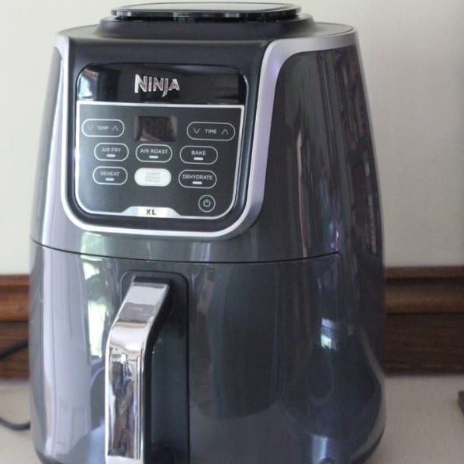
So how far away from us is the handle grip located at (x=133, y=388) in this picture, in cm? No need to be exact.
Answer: 103 cm
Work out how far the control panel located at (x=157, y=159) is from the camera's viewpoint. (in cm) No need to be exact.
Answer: 107 cm
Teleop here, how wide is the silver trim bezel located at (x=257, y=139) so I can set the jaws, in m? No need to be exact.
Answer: 0.24 m
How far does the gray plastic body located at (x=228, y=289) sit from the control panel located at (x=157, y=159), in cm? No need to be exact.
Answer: 11 cm
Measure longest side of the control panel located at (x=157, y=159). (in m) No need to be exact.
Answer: 0.12 m
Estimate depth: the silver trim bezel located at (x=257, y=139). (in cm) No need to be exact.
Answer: 106 cm
